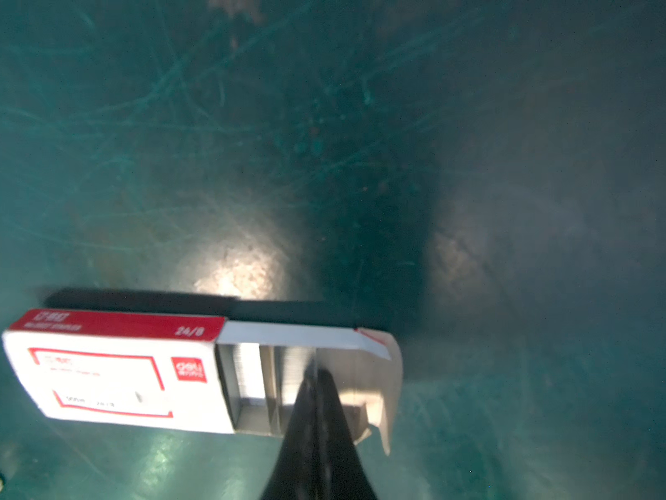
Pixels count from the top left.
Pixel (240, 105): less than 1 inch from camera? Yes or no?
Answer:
No.
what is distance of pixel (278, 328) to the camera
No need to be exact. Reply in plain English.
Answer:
The camera sees pixel (278, 328) at a depth of 3 inches.
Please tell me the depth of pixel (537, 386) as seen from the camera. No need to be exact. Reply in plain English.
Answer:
From the lens, pixel (537, 386) is about 4 inches away.
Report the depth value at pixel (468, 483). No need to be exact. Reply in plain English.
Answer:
From the viewpoint of this photo, pixel (468, 483) is 5 inches away.
